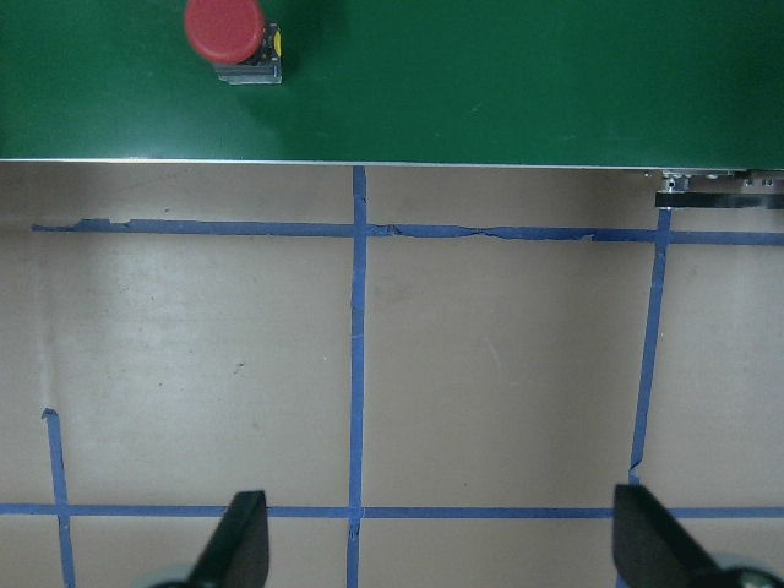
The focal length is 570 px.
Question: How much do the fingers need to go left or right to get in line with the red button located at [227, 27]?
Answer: Roughly 9.8 cm left.

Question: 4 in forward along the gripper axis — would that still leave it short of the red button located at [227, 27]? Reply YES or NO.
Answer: YES

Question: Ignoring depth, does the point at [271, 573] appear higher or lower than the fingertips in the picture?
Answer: In the picture, the point at [271, 573] appears lower than the fingertips.

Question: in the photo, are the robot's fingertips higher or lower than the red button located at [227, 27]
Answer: In the photo, the robot's fingertips appear lower than the red button located at [227, 27].

